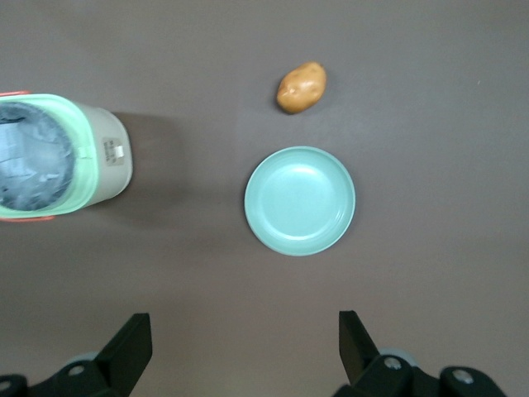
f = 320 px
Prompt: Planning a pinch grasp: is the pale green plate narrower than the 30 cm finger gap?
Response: Yes

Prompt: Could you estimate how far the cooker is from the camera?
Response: 40.5 cm

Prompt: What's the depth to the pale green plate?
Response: 59.1 cm

